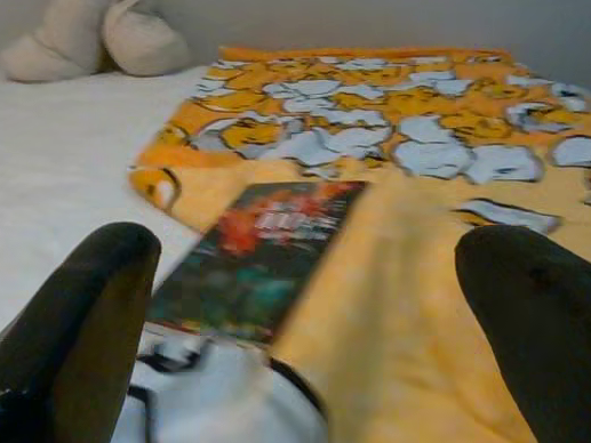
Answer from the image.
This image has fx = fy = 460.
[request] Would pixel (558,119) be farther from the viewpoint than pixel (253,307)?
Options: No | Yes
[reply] Yes
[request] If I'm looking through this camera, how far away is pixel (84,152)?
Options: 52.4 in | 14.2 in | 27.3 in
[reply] 27.3 in
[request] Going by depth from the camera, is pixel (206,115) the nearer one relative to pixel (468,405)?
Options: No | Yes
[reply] No
